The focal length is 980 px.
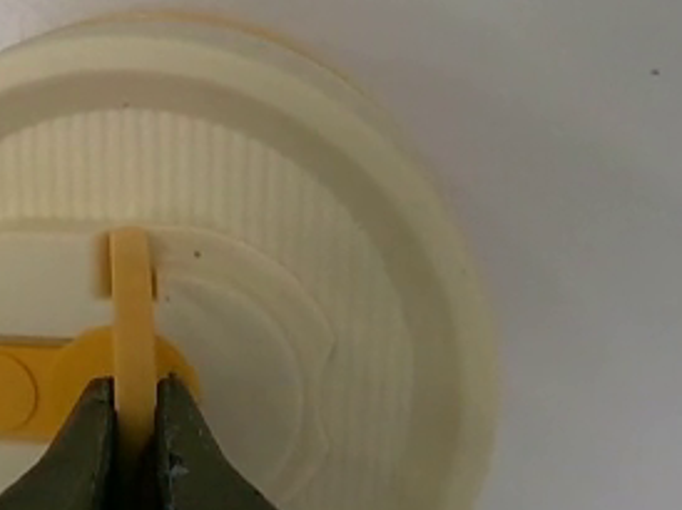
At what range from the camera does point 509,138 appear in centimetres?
21.6

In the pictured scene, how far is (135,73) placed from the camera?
0.140 m

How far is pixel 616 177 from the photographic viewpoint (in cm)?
22.2

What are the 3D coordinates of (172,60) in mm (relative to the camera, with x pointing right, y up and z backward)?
(-24, 28, -140)

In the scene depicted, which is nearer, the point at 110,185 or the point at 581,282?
the point at 110,185

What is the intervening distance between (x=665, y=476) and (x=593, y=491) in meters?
0.017

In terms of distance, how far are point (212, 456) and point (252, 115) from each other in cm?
5.5

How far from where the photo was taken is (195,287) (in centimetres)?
14.9

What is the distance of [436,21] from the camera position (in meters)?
0.207

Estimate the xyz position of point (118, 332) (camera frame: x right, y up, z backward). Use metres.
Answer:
(-0.033, -0.011, -0.142)

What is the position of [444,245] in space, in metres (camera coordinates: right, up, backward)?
(0.015, 0.001, -0.151)

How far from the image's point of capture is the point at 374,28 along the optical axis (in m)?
0.206

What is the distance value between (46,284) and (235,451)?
0.133ft

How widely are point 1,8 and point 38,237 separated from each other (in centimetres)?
7.4

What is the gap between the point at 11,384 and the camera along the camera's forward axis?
0.147 m

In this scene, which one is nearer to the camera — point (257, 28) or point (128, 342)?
point (128, 342)

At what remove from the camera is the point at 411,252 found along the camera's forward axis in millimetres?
151

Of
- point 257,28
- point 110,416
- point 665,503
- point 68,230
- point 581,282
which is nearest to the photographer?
point 110,416

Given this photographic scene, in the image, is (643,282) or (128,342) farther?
(643,282)

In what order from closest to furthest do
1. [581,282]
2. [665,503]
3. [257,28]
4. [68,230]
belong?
[68,230] < [257,28] < [581,282] < [665,503]

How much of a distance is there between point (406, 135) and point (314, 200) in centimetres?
6.9

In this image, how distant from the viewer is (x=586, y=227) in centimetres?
22.5
